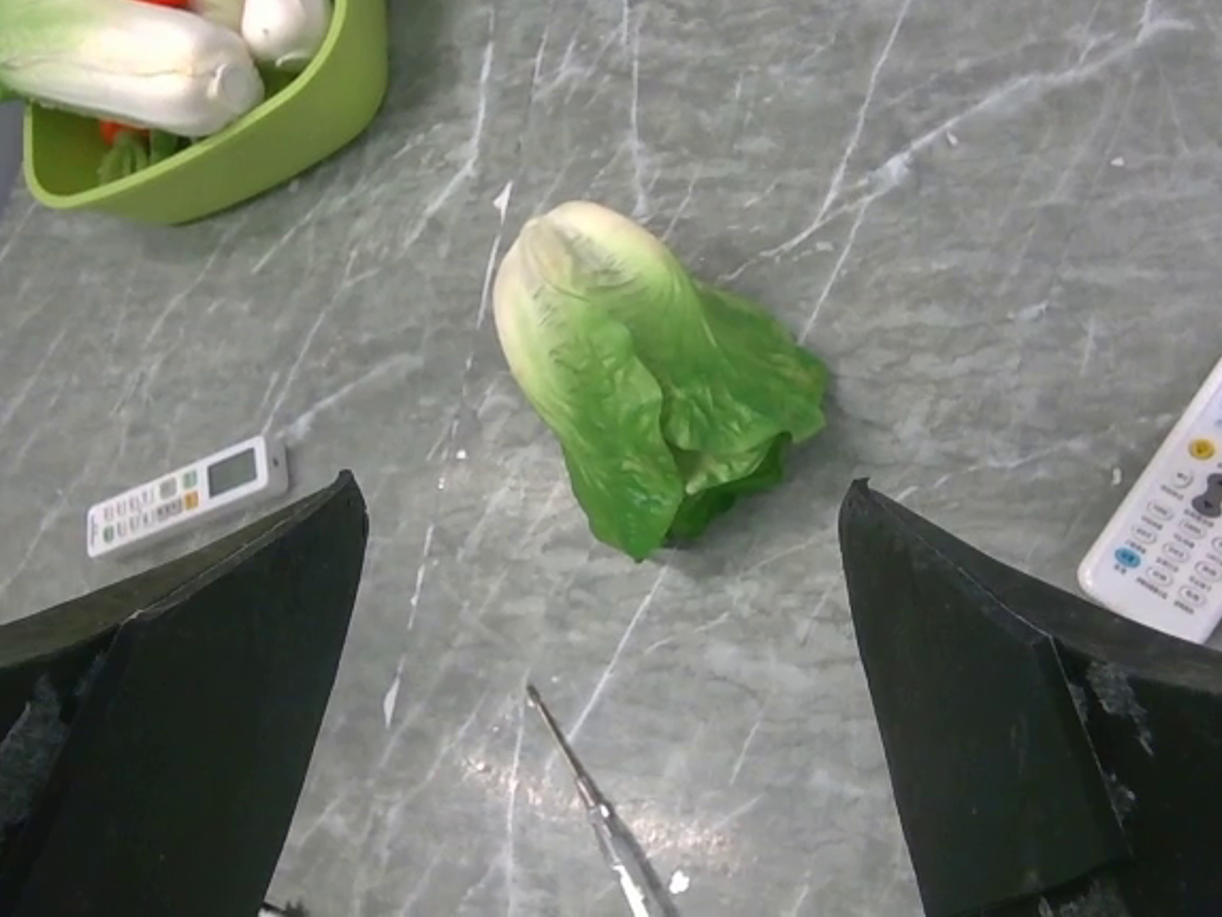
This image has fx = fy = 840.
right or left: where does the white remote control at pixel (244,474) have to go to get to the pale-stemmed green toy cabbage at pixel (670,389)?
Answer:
Right
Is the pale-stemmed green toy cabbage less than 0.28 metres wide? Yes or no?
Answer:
Yes
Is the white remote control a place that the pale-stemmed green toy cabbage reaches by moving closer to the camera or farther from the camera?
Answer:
Farther
